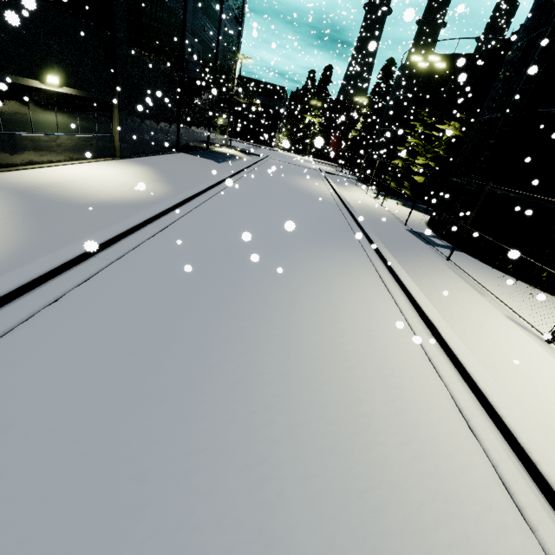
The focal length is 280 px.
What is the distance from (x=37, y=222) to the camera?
706cm

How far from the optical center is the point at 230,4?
26.1m

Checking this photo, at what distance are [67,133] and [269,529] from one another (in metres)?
14.7

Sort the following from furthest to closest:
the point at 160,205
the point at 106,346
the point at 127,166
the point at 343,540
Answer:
the point at 127,166 → the point at 160,205 → the point at 106,346 → the point at 343,540

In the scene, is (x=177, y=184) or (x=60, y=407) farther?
(x=177, y=184)

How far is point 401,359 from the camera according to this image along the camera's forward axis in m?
5.07

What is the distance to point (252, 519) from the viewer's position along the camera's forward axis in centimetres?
251

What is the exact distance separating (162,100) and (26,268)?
17784 millimetres

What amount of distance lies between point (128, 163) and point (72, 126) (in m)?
4.16

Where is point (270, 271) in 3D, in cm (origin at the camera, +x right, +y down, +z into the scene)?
(-17, -14, 706)

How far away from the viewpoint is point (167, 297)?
5141mm

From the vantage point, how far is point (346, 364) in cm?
462

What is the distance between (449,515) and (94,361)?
4455 mm

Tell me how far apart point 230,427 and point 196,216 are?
25.5 ft

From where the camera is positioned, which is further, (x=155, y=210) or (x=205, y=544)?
(x=155, y=210)

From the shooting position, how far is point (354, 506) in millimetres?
2781

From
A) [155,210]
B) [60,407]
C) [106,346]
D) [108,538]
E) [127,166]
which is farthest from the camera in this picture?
[127,166]

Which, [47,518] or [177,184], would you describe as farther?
[177,184]

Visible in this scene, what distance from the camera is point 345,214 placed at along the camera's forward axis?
1527cm

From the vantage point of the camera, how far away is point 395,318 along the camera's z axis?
21.0ft

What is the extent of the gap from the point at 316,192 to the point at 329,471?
62.8 feet

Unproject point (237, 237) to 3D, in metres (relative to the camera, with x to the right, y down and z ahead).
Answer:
(-1.26, -1.26, 8.70)

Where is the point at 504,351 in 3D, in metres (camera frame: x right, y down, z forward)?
(5.05, 1.65, 6.18)
